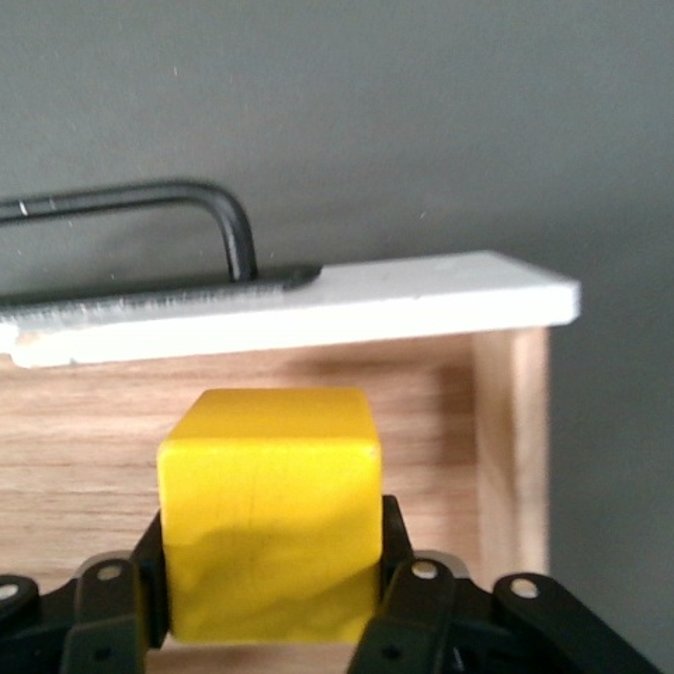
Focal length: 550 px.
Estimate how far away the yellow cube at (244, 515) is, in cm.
12.6
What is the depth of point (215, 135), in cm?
29.4
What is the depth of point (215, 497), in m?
0.122
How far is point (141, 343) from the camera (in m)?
0.137
